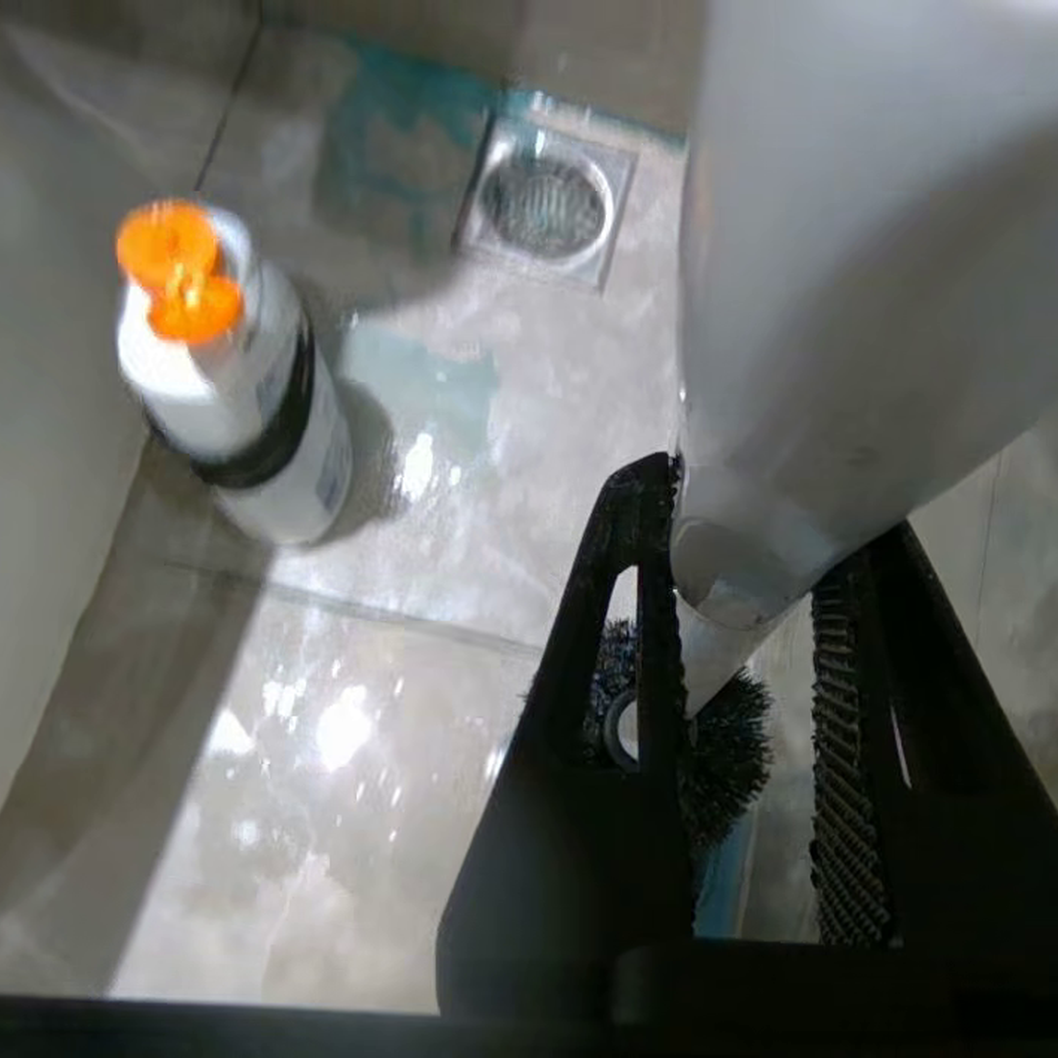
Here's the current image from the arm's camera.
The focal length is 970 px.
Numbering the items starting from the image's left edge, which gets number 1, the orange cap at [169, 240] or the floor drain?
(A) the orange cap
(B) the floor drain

(A)

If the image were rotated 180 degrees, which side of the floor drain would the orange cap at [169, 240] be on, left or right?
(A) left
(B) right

(B)

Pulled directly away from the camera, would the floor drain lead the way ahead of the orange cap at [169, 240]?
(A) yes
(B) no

(A)

